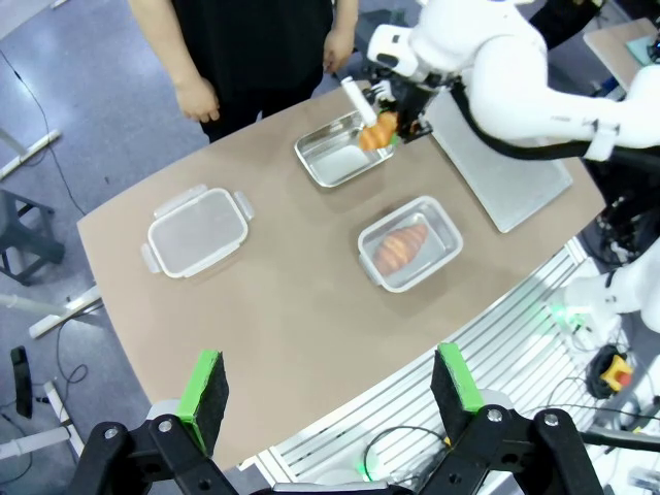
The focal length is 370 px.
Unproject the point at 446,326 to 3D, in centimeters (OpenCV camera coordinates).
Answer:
(23.1, 14.5, 71.1)

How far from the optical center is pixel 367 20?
1503mm

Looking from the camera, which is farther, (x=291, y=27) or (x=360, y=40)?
(x=360, y=40)

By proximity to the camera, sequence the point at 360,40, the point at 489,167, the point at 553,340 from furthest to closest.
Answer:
the point at 360,40 → the point at 553,340 → the point at 489,167

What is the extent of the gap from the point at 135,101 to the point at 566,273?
2.125 meters

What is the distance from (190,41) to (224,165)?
0.282 metres

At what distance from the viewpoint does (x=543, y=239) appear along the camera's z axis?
2.572 feet

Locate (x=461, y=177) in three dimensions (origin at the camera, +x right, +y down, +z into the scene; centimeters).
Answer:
(29.7, -17.0, 80.0)

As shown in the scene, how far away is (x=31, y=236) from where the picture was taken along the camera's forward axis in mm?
1271

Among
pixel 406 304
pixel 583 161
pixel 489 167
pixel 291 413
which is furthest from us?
pixel 583 161

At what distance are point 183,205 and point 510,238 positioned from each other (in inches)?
27.83

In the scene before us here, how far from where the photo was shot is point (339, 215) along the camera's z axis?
2.451ft

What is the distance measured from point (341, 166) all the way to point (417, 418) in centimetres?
59.0

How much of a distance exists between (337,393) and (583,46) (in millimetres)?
3402

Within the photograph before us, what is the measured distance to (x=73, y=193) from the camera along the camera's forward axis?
1.603 metres

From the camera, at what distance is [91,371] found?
1425 mm

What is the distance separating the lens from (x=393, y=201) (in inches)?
30.14

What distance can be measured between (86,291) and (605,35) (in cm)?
281.9

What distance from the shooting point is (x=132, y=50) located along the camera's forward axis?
6.033 feet

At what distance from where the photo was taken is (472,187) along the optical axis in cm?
79.0

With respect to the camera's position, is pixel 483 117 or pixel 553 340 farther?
pixel 553 340

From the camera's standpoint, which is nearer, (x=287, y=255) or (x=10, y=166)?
(x=287, y=255)

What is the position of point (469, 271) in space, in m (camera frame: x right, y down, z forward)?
(0.292, 0.038, 0.744)
